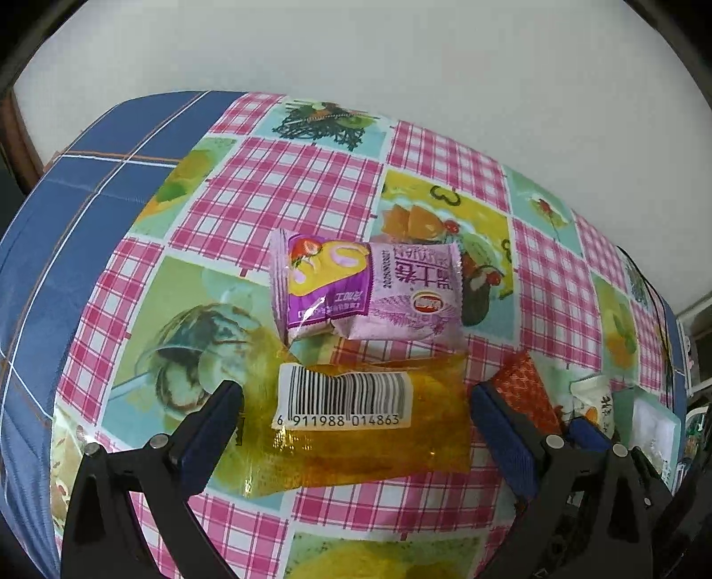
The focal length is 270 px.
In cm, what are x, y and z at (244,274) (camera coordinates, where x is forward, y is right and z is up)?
(14.7, -6.2, 1.8)

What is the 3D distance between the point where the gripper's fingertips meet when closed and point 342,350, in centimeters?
1.7

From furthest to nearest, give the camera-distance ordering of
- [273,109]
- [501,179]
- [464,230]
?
[501,179] → [273,109] → [464,230]

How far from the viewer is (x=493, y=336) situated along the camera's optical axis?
16.2 cm

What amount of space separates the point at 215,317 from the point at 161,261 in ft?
0.189

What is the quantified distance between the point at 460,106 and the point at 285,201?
20.8cm

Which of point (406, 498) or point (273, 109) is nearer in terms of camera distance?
point (406, 498)

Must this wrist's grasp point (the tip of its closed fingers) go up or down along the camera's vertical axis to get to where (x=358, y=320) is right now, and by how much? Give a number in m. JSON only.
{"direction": "up", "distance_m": 0.028}

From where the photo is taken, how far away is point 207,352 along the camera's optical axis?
0.417 feet

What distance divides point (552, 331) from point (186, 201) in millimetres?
291

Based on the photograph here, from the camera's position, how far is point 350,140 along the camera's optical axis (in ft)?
0.669

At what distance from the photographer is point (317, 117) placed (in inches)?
8.29

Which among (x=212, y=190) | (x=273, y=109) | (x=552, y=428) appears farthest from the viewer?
(x=273, y=109)

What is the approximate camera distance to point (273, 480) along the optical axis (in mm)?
89

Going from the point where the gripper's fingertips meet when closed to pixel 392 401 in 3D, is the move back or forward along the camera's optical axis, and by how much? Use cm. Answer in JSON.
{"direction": "back", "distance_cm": 3.6}

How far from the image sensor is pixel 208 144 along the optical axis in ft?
0.606

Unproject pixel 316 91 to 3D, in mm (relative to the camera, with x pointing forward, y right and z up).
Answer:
(225, -41, 229)

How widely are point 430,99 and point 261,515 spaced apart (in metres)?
0.353

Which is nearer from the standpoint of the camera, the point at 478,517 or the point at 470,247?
the point at 478,517

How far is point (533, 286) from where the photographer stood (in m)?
0.184

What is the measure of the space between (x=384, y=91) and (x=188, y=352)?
11.22 inches

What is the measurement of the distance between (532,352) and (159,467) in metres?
0.213

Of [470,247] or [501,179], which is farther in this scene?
[501,179]

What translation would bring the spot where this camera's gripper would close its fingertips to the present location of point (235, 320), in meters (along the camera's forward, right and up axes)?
(0.006, -0.064, 0.027)

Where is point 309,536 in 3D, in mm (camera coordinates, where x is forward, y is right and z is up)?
(99, -22, -115)

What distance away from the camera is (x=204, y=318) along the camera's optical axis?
133 millimetres

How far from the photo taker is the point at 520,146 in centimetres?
22.4
